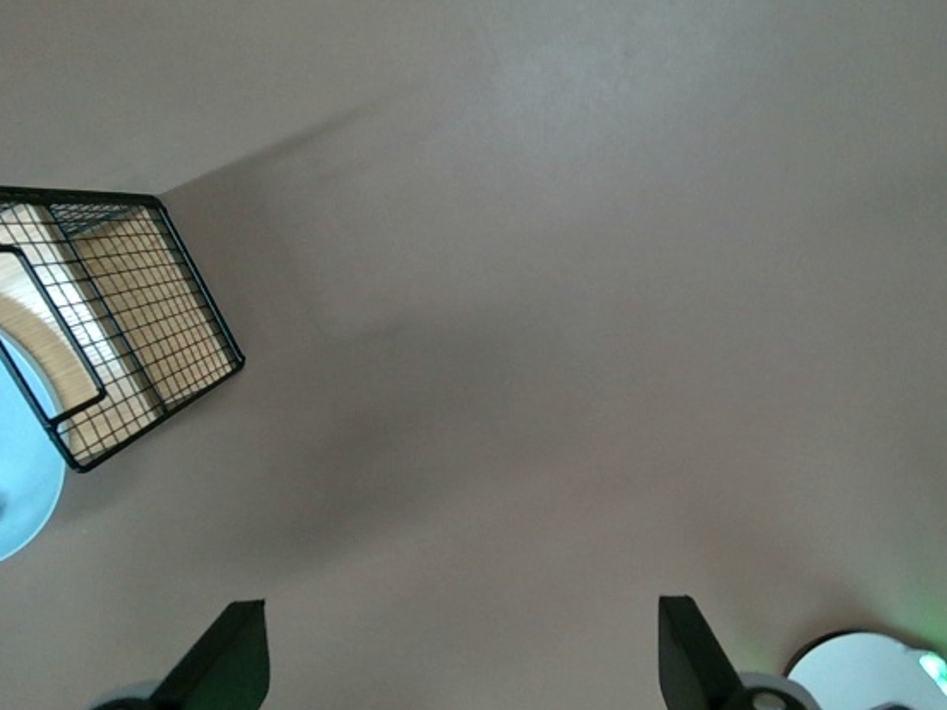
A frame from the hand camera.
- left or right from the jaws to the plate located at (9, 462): left
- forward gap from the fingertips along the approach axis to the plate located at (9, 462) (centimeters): 26.4
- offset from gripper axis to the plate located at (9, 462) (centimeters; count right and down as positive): [-31.0, 3.3]
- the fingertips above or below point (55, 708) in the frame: above
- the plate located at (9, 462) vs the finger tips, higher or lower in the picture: higher
